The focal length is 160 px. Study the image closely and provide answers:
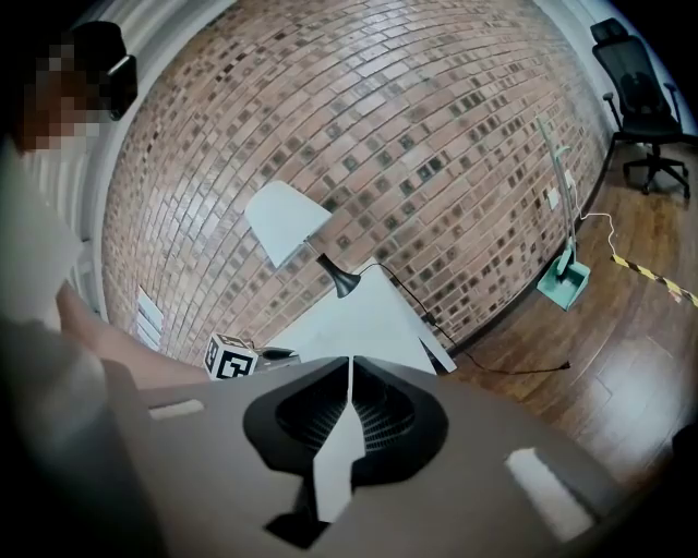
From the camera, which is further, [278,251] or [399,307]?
[278,251]

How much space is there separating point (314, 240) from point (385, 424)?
560 mm

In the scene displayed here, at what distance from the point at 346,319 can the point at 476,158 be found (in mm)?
719

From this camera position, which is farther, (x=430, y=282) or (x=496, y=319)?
(x=496, y=319)

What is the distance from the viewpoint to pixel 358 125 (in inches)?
16.57

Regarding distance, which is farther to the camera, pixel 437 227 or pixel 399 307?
pixel 437 227

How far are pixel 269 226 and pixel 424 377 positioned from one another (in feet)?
1.371

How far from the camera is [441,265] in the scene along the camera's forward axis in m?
0.601

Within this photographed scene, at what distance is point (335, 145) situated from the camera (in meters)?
0.447

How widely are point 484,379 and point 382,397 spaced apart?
3.024 ft

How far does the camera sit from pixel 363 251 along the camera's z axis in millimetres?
583

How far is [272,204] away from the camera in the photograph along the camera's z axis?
1.147ft

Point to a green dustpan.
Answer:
(565, 286)

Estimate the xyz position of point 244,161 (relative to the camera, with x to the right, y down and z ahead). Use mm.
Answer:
(-378, -413, 453)

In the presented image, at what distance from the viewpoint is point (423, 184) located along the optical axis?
491mm

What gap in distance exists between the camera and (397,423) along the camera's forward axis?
0.062 m

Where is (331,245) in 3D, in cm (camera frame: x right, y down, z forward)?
(-7.2, -11.4, 57.5)

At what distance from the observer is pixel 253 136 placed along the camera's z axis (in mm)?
419
